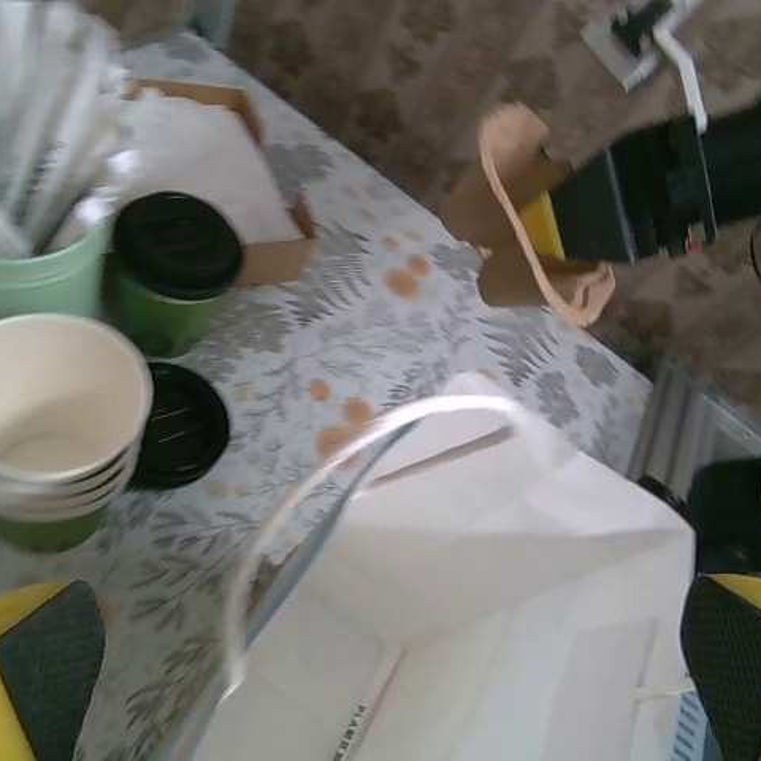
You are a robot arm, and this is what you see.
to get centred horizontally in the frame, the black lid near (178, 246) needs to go right.
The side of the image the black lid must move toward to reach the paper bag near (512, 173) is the right.
